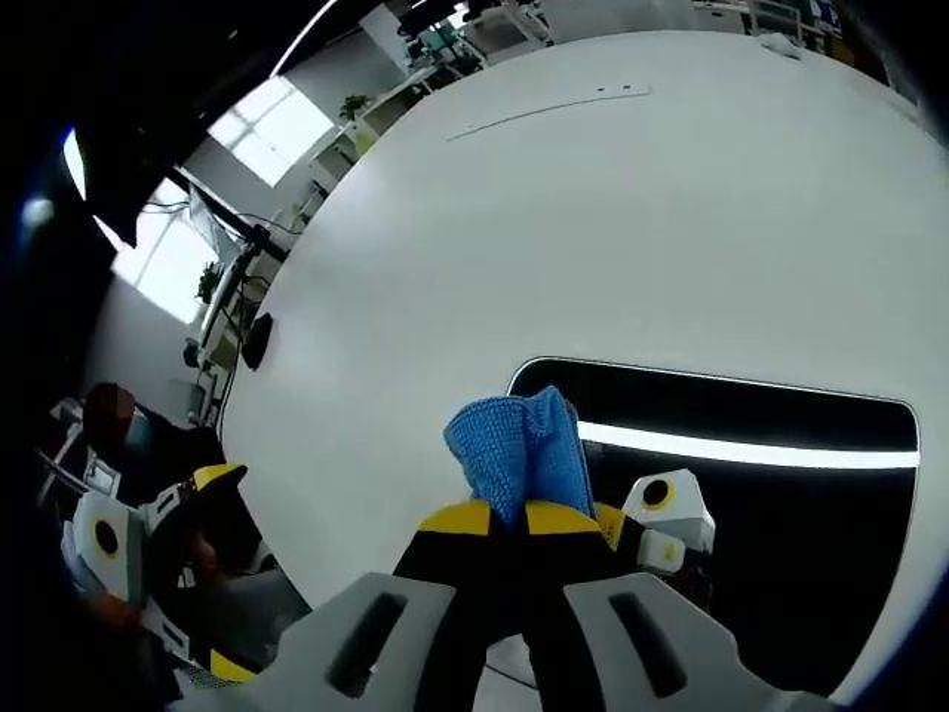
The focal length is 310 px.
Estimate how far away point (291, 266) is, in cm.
53.1
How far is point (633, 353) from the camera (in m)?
0.137
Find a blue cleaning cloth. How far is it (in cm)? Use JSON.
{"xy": [519, 451], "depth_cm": 10.3}
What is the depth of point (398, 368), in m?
0.213
